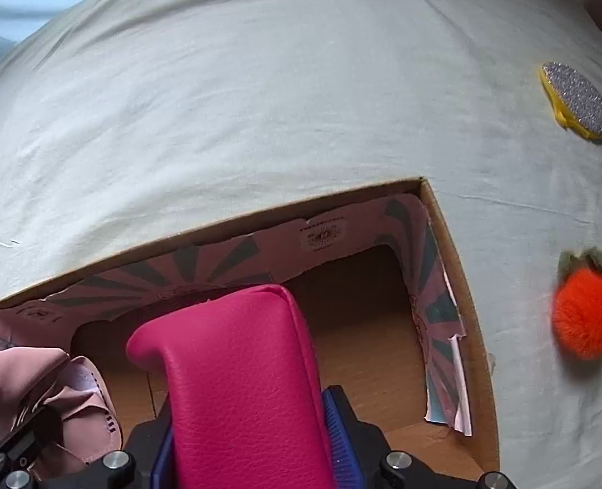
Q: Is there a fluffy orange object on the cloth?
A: Yes, a fluffy orange object is lying on the cloth at the right.
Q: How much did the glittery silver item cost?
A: I can't tell its price from the photo.
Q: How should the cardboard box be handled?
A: Hold it gently by its sturdy outer walls, avoiding the torn paper lining inside.
Q: how far away is the spot at (172,243) from the camera in this shot
Round it. Write numbers in words.
A: Seventeen centimetres.
